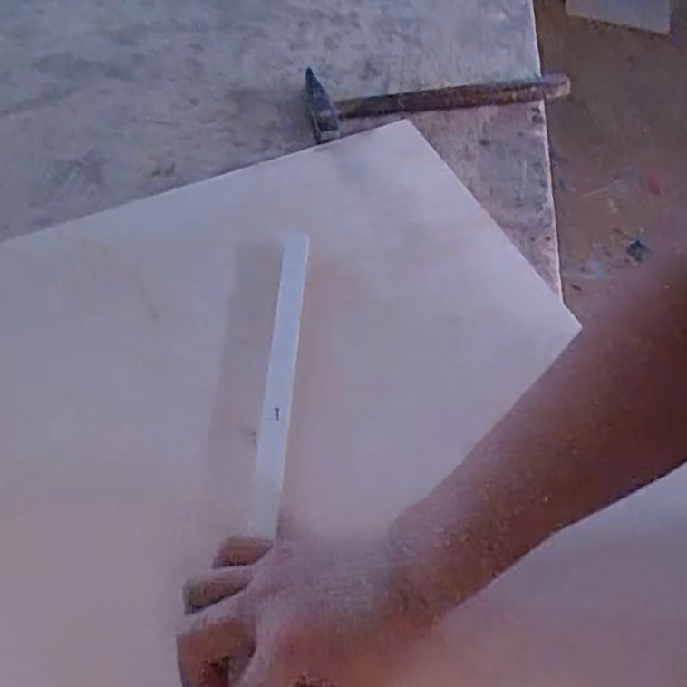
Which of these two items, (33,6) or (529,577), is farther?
(33,6)

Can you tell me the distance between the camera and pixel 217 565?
380 millimetres

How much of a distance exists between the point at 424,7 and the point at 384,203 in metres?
0.233

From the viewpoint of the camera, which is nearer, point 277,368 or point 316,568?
point 316,568

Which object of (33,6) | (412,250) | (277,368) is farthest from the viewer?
(33,6)

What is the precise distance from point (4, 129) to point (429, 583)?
510mm

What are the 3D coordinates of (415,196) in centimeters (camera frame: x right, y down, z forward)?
(6.0, -12.3, 57.5)

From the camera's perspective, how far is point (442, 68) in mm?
631

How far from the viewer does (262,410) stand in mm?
486

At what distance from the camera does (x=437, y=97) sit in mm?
614

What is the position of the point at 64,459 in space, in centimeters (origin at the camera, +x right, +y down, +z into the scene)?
(-18.3, 7.6, 45.2)

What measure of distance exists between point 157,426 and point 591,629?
1.003 feet

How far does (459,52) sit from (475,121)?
3.20 inches

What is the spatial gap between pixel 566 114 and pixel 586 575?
17.61 inches

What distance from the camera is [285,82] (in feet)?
2.022

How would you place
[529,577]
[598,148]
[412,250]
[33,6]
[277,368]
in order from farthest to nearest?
[598,148] > [33,6] > [412,250] > [277,368] > [529,577]

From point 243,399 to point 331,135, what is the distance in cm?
24.5

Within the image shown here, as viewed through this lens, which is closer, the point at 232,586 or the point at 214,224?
the point at 232,586

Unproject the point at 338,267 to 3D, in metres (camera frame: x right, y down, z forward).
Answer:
(-0.004, -0.059, 0.539)

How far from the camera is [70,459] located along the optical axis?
1.484 feet

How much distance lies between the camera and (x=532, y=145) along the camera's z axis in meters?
0.614

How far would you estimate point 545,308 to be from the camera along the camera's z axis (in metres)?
0.535

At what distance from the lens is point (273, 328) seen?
1.681 ft
